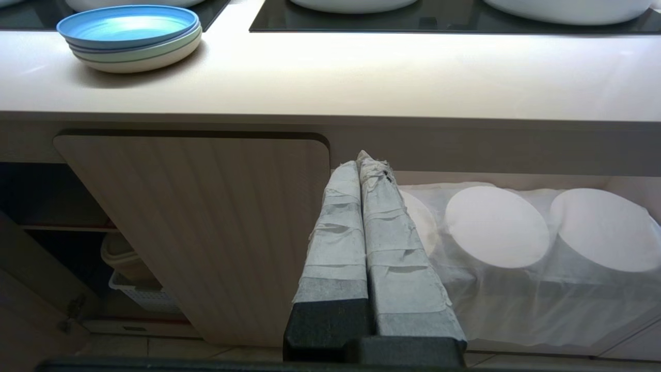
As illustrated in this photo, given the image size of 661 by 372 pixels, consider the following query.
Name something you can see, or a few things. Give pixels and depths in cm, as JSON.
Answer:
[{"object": "closed cabinet door", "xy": [206, 222], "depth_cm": 57.1}, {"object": "counter", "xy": [361, 73], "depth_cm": 46.7}]

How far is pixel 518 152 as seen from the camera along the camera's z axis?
0.43 m

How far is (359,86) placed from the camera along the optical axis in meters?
0.44

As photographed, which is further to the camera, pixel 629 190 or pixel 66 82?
pixel 629 190

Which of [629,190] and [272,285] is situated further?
[629,190]

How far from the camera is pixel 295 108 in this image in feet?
1.33

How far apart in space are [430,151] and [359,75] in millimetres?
146

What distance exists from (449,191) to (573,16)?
44.8 cm

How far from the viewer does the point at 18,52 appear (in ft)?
1.77

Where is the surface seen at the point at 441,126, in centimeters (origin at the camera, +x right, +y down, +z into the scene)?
(13.8, -7.7, 40.0)

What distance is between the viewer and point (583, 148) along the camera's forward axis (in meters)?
0.42

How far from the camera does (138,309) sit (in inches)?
41.84

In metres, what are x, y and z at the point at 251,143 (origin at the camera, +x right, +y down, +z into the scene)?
(-0.101, -0.060, 0.433)

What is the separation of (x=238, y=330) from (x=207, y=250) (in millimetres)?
400

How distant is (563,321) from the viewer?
803 millimetres

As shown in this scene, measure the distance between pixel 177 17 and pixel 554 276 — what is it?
0.90 m

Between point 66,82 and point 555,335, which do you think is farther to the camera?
point 555,335

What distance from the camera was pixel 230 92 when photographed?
43.7 centimetres
